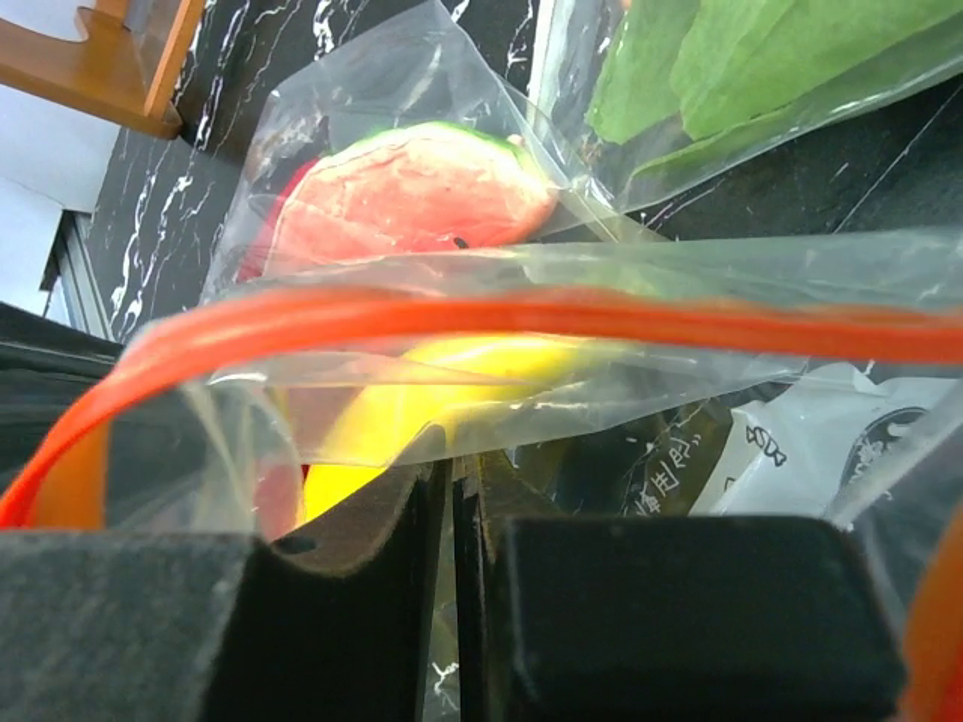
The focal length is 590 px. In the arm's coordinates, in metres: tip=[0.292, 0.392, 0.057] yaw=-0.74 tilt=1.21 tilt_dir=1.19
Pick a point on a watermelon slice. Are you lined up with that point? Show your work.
Watermelon slice: at (429, 187)
Where the gripper would land if it went straight down: (539, 439)
Gap right in the picture ~ -0.002 m
Gap up in the picture ~ 0.066 m
Picture right, in the arm's axes = (cos(yaw), sin(yaw)) = (cos(-0.74), sin(-0.74)) = (0.738, -0.674)
Picture up, in the arm's axes = (-sin(yaw), cos(yaw)) = (0.674, 0.738)
Move = gap right * picture right + gap up * picture up = -0.002 * (0.738, -0.674) + 0.066 * (0.674, 0.738) = (0.043, 0.050) m
New position = tip + move = (0.292, 0.392) + (0.043, 0.050) = (0.335, 0.442) m
Length of the move = sqrt(0.043**2 + 0.050**2) = 0.066 m
Lined up (within 0.02 m)? 0.066 >= 0.02, so no
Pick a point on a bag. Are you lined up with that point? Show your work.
Bag: at (527, 364)
Where the gripper would land if it went straight down: (539, 439)
Gap right in the picture ~ 0.021 m, after correcting for the viewing angle (in raw pixels, the point is left of the landing spot)
Gap up in the picture ~ 0.016 m
Picture right, in the arm's axes = (cos(yaw), sin(yaw)) = (cos(-0.74), sin(-0.74)) = (0.738, -0.674)
Picture up, in the arm's axes = (-sin(yaw), cos(yaw)) = (0.674, 0.738)
Move = gap right * picture right + gap up * picture up = 0.021 * (0.738, -0.674) + 0.016 * (0.674, 0.738) = (0.026, -0.002) m
New position = tip + move = (0.292, 0.392) + (0.026, -0.002) = (0.318, 0.390) m
Length of the move = sqrt(0.026**2 + (-0.002)**2) = 0.026 m
Lined up (within 0.02 m)? 0.026 >= 0.02, so no
